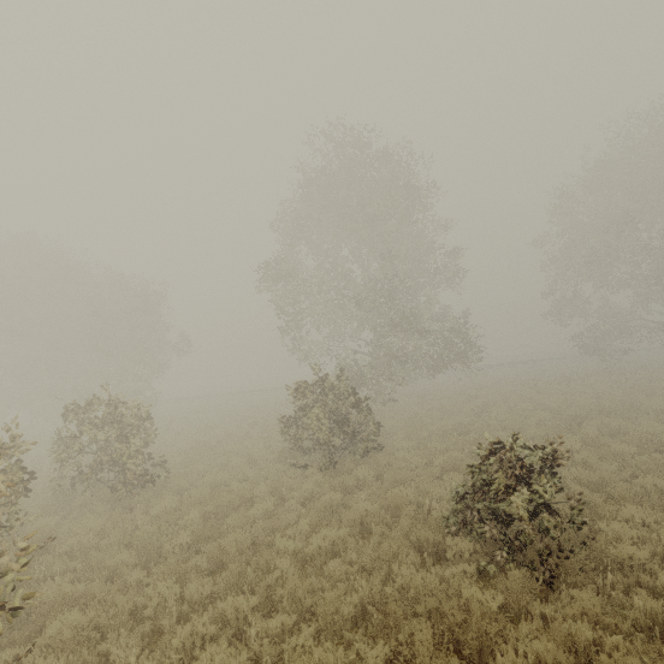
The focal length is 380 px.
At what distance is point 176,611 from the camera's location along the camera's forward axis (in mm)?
6347

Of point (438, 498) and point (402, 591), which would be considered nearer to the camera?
point (402, 591)

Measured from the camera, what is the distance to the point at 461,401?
24234 mm

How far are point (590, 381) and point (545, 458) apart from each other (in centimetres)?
2315

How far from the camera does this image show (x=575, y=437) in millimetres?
12998

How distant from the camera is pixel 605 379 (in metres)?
25.2

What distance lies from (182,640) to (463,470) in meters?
7.73

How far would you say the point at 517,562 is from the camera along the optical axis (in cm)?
711

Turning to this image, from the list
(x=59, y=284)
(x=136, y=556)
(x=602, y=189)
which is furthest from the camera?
(x=59, y=284)

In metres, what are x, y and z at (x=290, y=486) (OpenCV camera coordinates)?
(-1.28, 4.67, 11.84)

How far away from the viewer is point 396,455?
1329 cm

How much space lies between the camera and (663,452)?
1124 cm

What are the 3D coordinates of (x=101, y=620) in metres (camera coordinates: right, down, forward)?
(-3.61, 4.49, 6.06)

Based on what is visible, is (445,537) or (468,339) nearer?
(445,537)

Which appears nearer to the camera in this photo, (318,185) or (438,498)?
(438,498)

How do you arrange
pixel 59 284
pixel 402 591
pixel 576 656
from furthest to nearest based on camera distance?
pixel 59 284 > pixel 402 591 > pixel 576 656

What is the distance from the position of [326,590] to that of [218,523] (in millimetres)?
4639

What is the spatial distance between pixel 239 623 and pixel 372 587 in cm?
211

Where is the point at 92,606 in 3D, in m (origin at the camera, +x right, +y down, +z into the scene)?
(-4.12, 4.69, 6.63)

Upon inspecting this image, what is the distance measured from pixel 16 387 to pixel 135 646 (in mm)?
34543

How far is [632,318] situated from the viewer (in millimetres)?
32735
